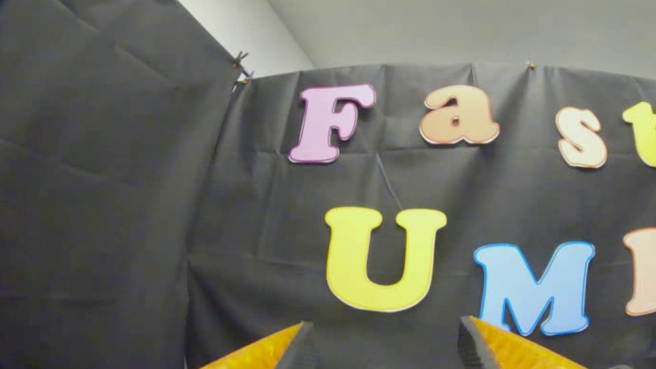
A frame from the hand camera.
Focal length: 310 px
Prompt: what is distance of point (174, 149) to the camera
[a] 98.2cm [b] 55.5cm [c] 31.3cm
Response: a

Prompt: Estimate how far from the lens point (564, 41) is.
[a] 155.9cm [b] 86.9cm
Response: a

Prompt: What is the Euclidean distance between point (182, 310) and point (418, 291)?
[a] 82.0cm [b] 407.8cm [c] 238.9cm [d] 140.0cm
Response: a

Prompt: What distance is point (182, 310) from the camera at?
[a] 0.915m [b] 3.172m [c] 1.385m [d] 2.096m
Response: a

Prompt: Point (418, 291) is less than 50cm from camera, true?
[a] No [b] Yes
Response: a

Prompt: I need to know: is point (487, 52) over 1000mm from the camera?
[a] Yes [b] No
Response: a

